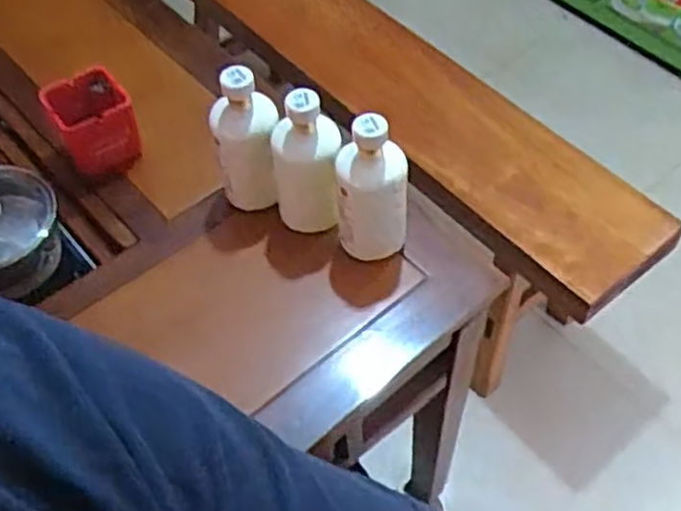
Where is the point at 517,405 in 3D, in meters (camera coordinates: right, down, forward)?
(0.419, 0.355, 1.818)

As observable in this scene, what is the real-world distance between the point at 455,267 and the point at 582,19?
1878mm

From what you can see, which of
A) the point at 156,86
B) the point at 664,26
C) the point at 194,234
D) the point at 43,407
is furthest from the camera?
the point at 664,26

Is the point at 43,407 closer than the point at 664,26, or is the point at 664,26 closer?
the point at 43,407

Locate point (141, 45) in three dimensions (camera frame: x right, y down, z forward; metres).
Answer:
(-0.330, -0.348, 1.284)

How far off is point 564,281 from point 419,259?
448 mm

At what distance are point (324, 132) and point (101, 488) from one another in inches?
26.96

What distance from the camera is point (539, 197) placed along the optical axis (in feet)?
4.556

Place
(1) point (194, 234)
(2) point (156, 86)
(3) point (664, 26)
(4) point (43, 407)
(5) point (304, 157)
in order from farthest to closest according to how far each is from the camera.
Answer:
(3) point (664, 26)
(2) point (156, 86)
(1) point (194, 234)
(5) point (304, 157)
(4) point (43, 407)

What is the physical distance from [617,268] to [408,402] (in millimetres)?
524

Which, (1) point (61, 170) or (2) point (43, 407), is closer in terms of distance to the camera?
(2) point (43, 407)

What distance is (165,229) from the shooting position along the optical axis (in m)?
1.028

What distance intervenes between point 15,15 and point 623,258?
3.909 ft

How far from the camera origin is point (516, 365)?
5.950ft

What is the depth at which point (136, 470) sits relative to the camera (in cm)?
23.6

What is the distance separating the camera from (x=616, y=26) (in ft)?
8.030

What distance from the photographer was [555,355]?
1.790m

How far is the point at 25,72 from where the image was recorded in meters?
1.222

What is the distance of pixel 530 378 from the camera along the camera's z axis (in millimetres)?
1813

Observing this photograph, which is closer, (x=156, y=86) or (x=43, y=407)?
(x=43, y=407)

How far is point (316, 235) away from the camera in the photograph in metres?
0.990

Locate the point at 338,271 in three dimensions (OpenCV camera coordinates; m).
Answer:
(-0.002, 0.020, 0.949)

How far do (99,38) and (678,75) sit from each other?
182.4 centimetres
